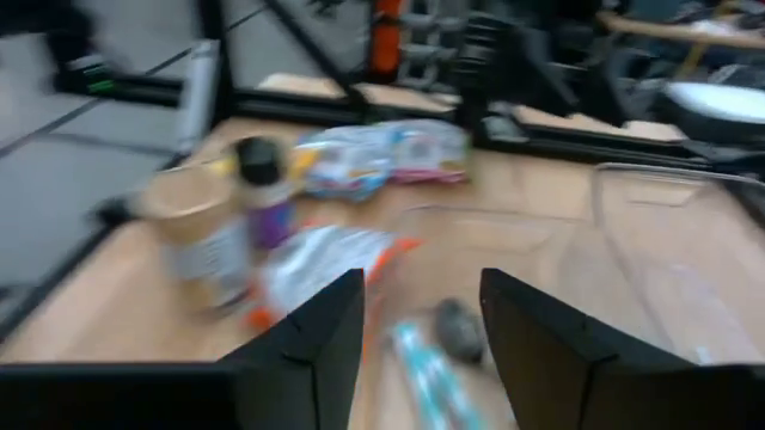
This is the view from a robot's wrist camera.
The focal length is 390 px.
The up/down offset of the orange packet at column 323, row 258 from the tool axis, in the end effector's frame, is 0.085 metres down.
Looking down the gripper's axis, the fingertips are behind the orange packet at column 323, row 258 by 0.188 metres.
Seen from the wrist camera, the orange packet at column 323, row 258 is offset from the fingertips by 0.060 metres to the left.
